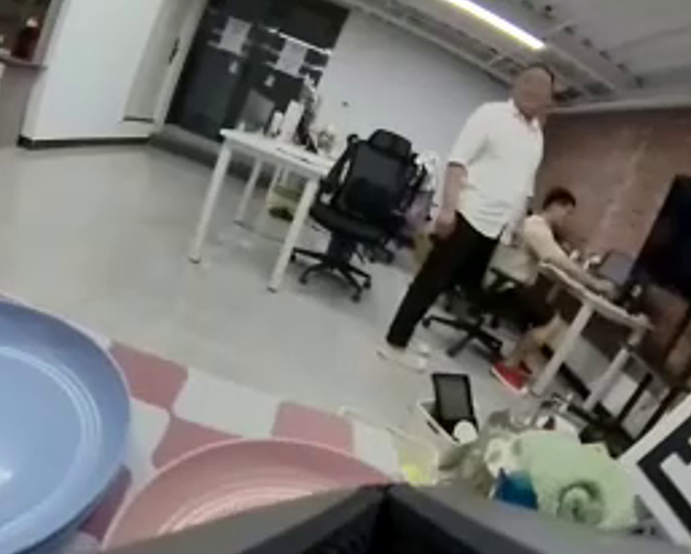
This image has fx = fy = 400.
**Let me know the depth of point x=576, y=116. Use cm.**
Roughly 444.7 cm from the viewpoint.

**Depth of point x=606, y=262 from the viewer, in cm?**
268.4 cm from the camera.

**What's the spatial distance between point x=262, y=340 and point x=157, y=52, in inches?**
Best guess: 169.6 in.

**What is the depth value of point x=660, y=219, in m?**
I'd say 2.148 m.

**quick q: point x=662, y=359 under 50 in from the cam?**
No

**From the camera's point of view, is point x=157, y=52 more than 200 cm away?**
Yes

